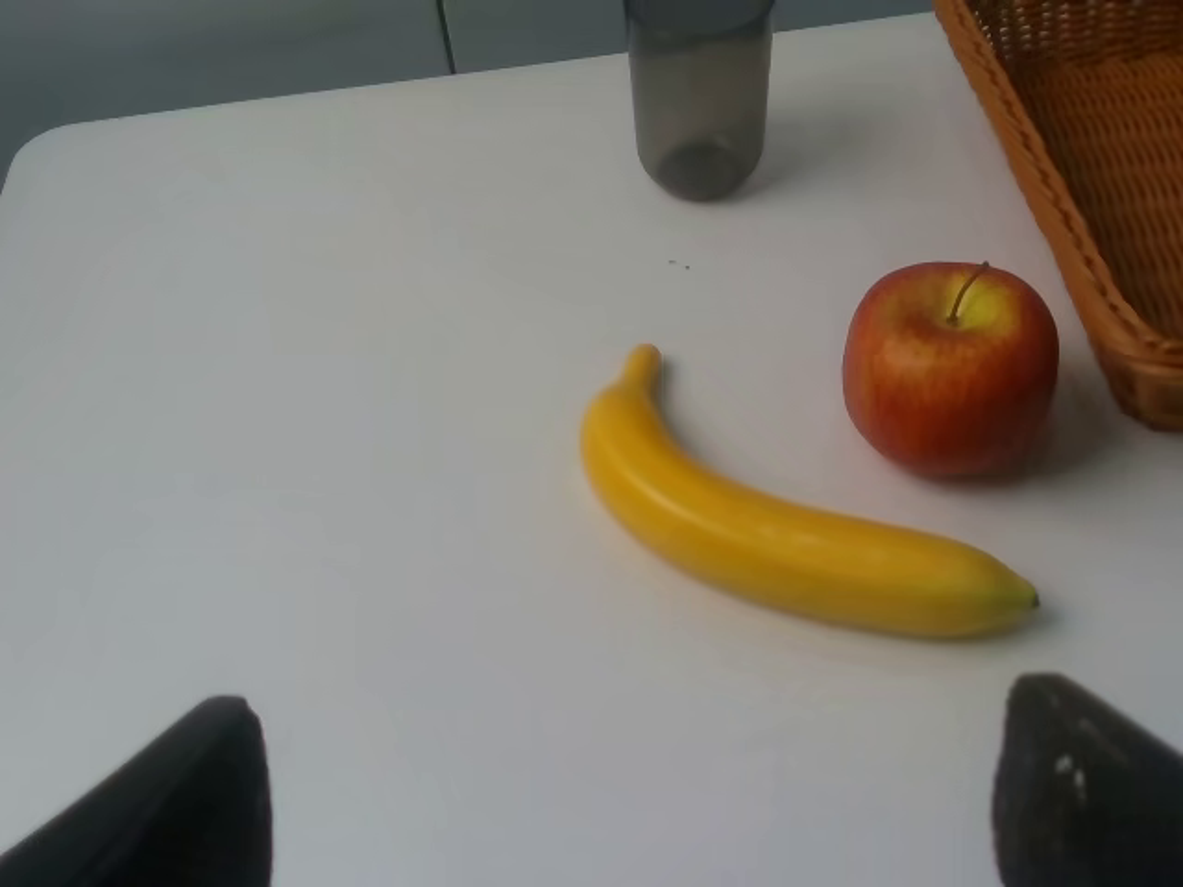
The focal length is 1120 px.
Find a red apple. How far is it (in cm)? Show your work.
Pixel: (949, 366)
Endpoints: (951, 263), (951, 479)
Size in pixels = 479 - 263 = 216 px
Actual size ~ 8.3 cm
Distance = focal length * actual size / size in pixels = 1120 * 8.3 / 216 = 43.0 cm
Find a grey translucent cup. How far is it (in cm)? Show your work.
Pixel: (701, 97)
Endpoints: (633, 101), (766, 101)
Size in pixels = 766 - 633 = 133 px
Actual size ~ 6.4 cm
Distance = focal length * actual size / size in pixels = 1120 * 6.4 / 133 = 53.9 cm
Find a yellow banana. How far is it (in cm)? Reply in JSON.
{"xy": [788, 527], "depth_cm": 40.5}
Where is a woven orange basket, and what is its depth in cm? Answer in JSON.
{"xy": [1091, 167], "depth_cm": 53.9}
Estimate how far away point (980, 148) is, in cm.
58.5
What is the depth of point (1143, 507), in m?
0.44
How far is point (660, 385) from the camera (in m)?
0.50
